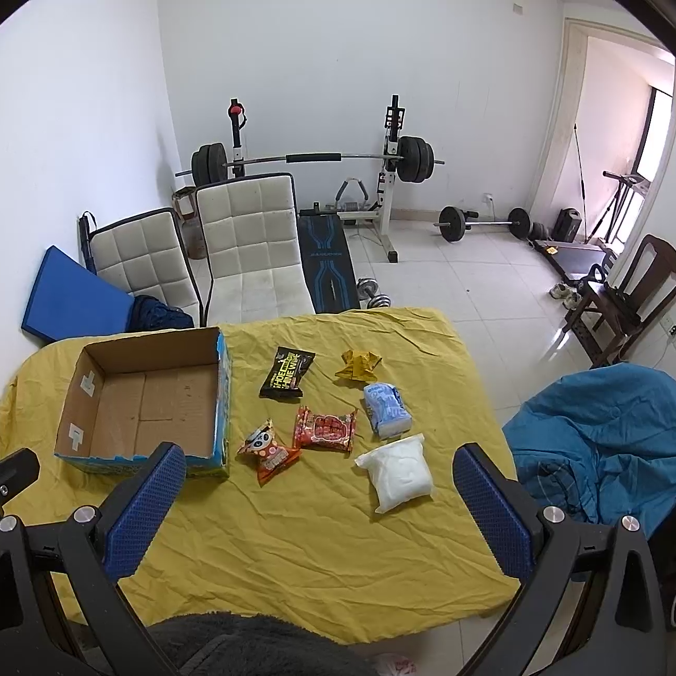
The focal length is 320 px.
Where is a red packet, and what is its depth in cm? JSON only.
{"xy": [324, 428], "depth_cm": 57.2}
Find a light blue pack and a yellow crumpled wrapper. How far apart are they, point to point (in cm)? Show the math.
Light blue pack: at (387, 408), depth: about 57.3 cm
Yellow crumpled wrapper: at (359, 364), depth: about 63.9 cm
Offset in the image plane: about 9.0 cm
Depth offset = 63.9 - 57.3 = 6.6 cm
Total distance = sqrt(offset in the image plane^2 + depth offset^2) = sqrt(9.0^2 + 6.6^2) = 11.2 cm
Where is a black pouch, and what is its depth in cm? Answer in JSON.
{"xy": [286, 373], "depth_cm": 63.5}
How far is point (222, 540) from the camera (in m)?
0.443
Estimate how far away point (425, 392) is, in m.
0.613
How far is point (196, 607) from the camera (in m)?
0.365
